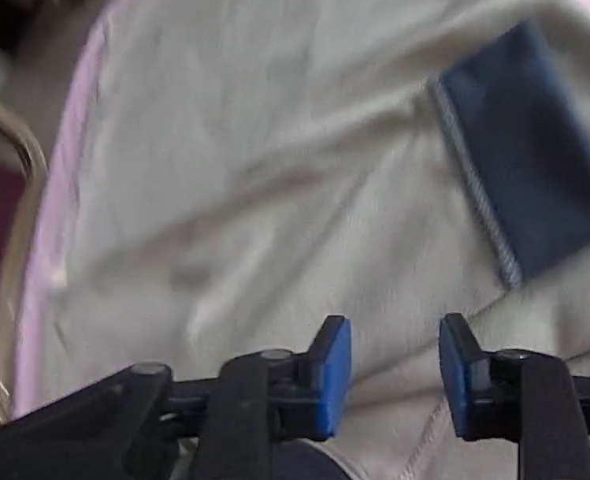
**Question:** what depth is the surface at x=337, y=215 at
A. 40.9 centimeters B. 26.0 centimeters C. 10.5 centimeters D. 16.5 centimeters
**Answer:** B.

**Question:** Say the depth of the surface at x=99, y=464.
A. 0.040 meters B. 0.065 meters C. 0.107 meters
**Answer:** B.

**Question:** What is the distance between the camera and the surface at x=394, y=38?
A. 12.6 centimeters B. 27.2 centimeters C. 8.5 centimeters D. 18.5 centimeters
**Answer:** B.

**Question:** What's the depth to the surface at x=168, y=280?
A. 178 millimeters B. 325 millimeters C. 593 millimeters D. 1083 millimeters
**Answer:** B.

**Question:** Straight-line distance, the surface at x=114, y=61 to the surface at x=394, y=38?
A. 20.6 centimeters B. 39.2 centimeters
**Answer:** B.

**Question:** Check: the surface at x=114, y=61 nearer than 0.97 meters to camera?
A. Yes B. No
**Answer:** A.

